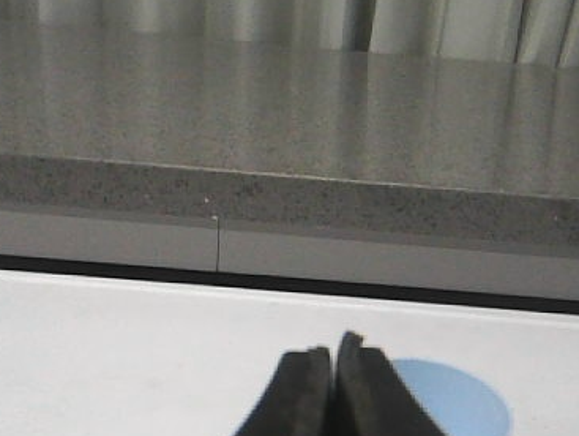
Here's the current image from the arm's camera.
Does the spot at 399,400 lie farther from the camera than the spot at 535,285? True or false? False
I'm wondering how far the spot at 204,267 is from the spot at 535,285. 257 mm
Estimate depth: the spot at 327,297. 590 mm
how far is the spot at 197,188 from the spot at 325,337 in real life 143 mm
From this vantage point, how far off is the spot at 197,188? 569 mm
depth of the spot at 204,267 609 mm
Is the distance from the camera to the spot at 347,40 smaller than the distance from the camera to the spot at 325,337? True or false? False
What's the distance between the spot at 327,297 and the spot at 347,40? 635 mm
